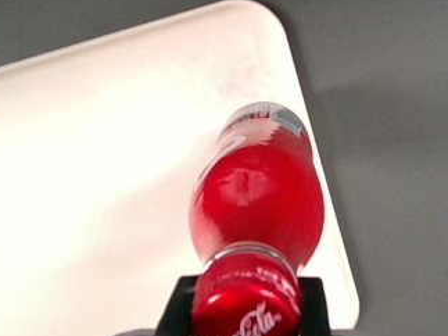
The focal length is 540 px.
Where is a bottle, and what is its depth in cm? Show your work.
Pixel: (257, 203)
Edge pixels: (193, 239), (318, 239)
Span in pixels = 318 - 193 = 125 px
Real span ≈ 4.5 cm
Distance from the camera = focal length * real span / span in pixels = 540 * 4.5 / 125 = 19.4 cm
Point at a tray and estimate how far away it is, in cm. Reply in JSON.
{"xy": [7, 203], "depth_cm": 39.9}
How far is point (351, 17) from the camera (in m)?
0.37
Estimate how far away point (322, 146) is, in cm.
38.8
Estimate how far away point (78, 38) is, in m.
0.38
